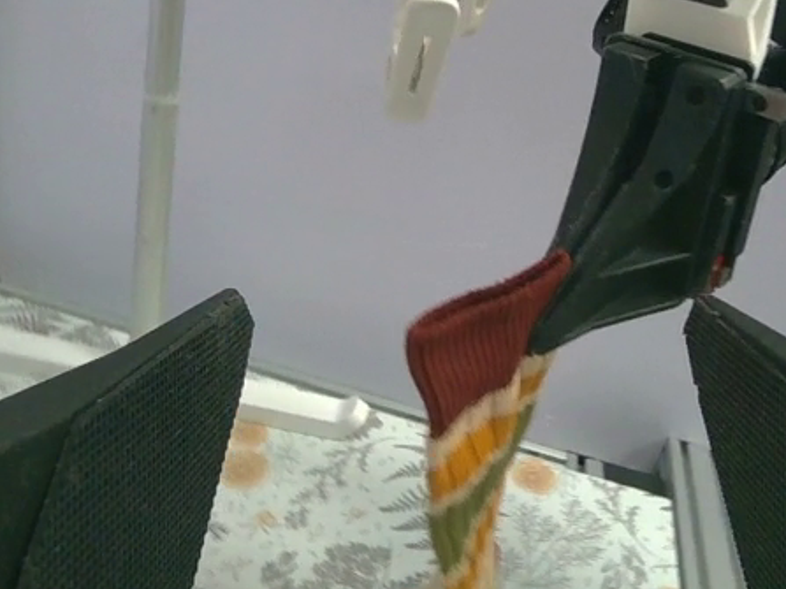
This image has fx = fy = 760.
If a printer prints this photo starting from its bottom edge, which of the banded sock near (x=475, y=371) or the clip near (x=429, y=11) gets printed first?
The banded sock.
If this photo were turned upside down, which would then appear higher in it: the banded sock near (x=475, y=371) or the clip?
The banded sock.
